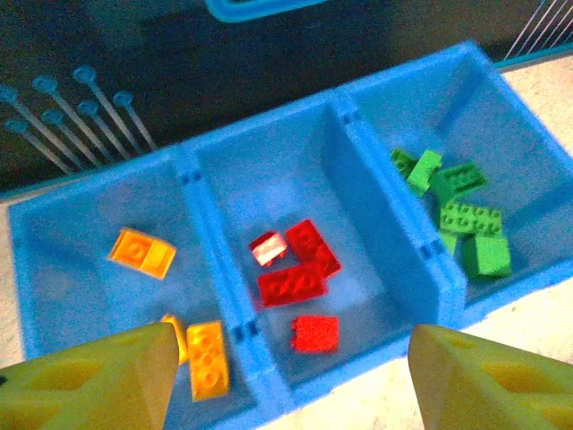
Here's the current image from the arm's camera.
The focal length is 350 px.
Operator: need width of the red two-by-four plastic brick located at <315, 331>
A: 8.0 centimeters B: 5.6 centimeters C: 4.0 centimeters
Robot: C
Operator: Give the 3D distance separating the blue tray located at <309, 159> and the red rectangular plastic brick located at <307, 242>.
A: 9.8 centimeters B: 4.7 centimeters
Robot: A
Operator: How long is the red rectangular plastic brick located at <307, 242> physically?
A: 29.0 centimeters B: 13.5 centimeters C: 6.3 centimeters
Robot: C
Operator: Width across the yellow brick located at <208, 357>, please.
A: 3.4 centimeters B: 2.3 centimeters
Robot: A
Operator: Does the red rectangular plastic brick located at <307, 242> measure less than 7 centimeters from side to side?
A: Yes B: No
Robot: A
Operator: Quick question, how long is the yellow brick located at <208, 357>?
A: 6.4 centimeters B: 10.1 centimeters C: 4.1 centimeters D: 15.9 centimeters
Robot: A
Operator: What distance is the yellow brick located at <208, 357> from the camera at?
A: 16.2 centimeters B: 32.2 centimeters
Robot: B
